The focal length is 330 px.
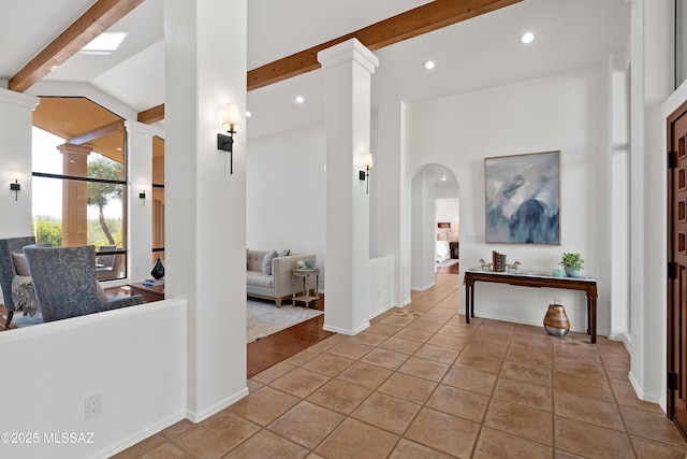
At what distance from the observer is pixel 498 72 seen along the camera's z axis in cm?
447

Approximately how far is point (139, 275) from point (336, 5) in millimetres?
6525

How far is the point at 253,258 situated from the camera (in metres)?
6.56

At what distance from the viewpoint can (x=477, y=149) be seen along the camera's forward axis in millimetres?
4855

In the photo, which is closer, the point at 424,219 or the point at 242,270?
the point at 242,270

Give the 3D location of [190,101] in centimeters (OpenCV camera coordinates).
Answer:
(-105, -87, 227)

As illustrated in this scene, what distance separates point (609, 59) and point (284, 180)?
5402 mm

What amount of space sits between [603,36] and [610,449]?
409cm

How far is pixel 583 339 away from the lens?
3.89 meters

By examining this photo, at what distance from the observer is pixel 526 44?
13.2ft

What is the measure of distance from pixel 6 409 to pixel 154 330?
0.70 meters

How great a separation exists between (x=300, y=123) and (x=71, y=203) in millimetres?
4654

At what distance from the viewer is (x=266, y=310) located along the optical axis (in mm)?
5199

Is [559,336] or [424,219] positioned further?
[424,219]

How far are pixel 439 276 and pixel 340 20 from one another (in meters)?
6.15

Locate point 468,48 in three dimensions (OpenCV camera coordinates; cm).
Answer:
(162, -233, 430)

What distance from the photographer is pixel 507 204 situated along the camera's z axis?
15.0 feet

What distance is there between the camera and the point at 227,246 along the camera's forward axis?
2.44 m

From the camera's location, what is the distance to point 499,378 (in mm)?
2879

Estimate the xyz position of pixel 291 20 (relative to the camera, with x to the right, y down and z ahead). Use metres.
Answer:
(-0.65, -2.59, 4.13)

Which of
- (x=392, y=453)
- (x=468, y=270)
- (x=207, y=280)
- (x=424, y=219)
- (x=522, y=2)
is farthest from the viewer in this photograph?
(x=424, y=219)

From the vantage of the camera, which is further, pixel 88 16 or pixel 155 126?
pixel 155 126

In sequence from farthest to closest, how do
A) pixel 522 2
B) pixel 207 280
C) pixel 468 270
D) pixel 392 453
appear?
pixel 468 270
pixel 522 2
pixel 207 280
pixel 392 453
